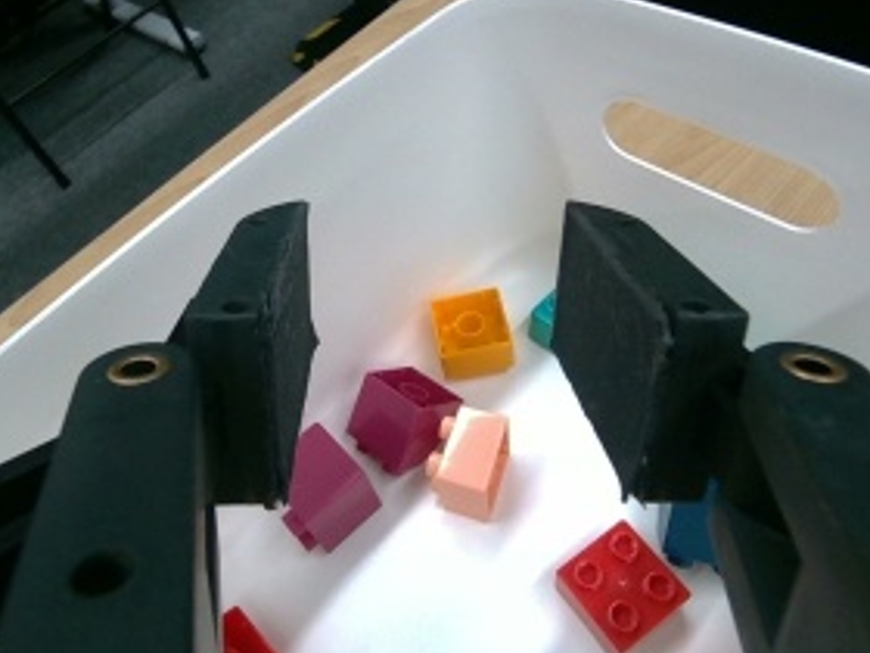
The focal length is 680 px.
Is the width of the orange brick @ x=473, y=331 shorter than 0.02 meters? Yes or no?
No
Which side of the image would the red brick @ x=622, y=583 move toward on its way to the peach brick @ x=473, y=461, the left or the right?
left
What displacement of the orange brick @ x=473, y=331, in camera-frame left/right, up/down and forward/back, would make it coincide with the maroon brick @ x=402, y=418? Use m. Use signs: + is right and up and forward.
-0.032, -0.032, -0.034
To put the red brick @ x=622, y=583 where the white bin @ x=467, y=129 is, should it go right or left in the photo?
left
